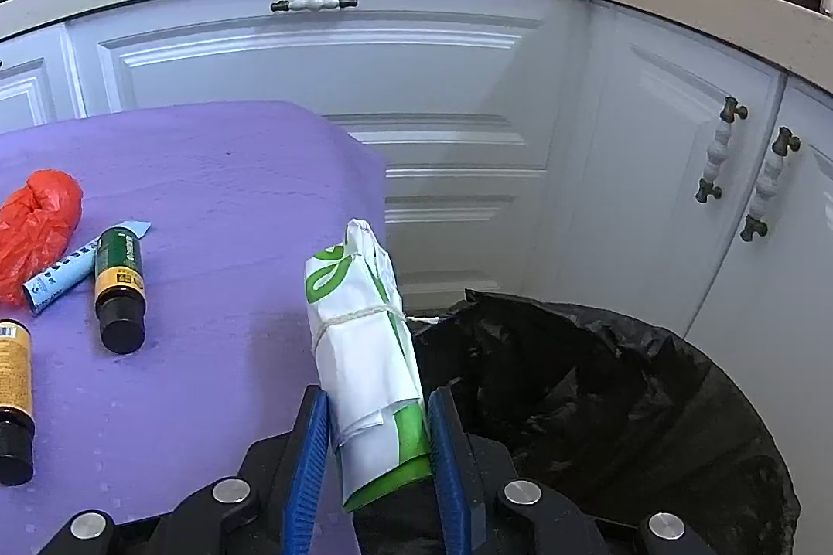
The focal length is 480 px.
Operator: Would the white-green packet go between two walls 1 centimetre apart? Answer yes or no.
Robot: No
